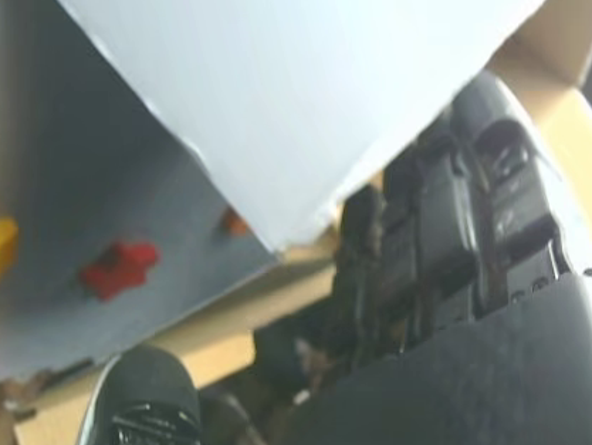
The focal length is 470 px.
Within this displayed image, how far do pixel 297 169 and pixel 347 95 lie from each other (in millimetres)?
23

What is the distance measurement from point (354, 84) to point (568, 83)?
20.2 centimetres

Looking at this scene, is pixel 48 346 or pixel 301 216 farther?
pixel 48 346

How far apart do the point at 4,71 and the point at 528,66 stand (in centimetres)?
27.2

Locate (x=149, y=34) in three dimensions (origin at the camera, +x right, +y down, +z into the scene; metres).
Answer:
(-0.043, -0.056, 0.156)

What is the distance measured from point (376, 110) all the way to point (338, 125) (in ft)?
0.036

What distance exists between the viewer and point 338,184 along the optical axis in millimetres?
125

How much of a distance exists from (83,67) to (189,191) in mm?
153

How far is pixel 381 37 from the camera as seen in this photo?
123 millimetres

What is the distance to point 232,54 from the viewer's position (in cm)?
14.3

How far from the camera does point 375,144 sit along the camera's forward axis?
0.397ft

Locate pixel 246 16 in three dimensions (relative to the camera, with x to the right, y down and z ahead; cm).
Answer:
(-1.3, -5.7, 14.2)

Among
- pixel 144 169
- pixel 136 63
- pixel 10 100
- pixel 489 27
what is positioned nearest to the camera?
pixel 489 27

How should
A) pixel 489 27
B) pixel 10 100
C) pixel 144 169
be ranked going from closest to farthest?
pixel 489 27 < pixel 10 100 < pixel 144 169

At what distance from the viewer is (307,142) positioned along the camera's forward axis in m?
0.130

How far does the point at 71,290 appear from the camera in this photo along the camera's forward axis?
1.329 feet

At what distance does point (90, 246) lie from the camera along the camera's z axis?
375mm

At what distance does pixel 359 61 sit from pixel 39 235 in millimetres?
279

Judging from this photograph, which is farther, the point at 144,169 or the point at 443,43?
the point at 144,169

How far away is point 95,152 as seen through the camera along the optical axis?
1.015 ft

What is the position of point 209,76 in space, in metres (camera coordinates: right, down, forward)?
(-0.024, -0.042, 0.146)

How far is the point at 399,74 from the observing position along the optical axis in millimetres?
120
